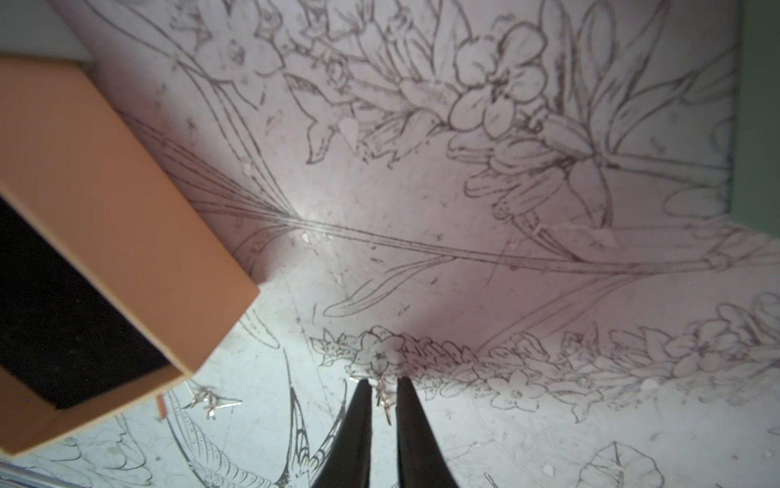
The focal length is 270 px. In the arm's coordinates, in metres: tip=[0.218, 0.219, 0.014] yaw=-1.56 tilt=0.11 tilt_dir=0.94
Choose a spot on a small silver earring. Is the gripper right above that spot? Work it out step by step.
Small silver earring: at (381, 395)
Where the gripper would land: (386, 373)
Offset right in the image: about -0.002 m
Offset up in the image: about -0.011 m
Image right, in the arm's axes = (cos(yaw), sin(yaw)) = (cos(-1.56), sin(-1.56)) = (0.011, -1.000)
Image up, in the arm's axes = (-sin(yaw), cos(yaw)) = (1.000, 0.011)
Move = offset right * image right + offset up * image up = -0.002 * (0.011, -1.000) + (-0.011) * (1.000, 0.011) = (-0.011, 0.002) m
New position = tip + move = (0.218, 0.219) + (-0.011, 0.002) = (0.207, 0.221) m
Distance to move = sqrt((-0.011)^2 + 0.002^2) = 0.011 m
Lined up (within 0.02 m)? 0.011 < 0.02, so yes
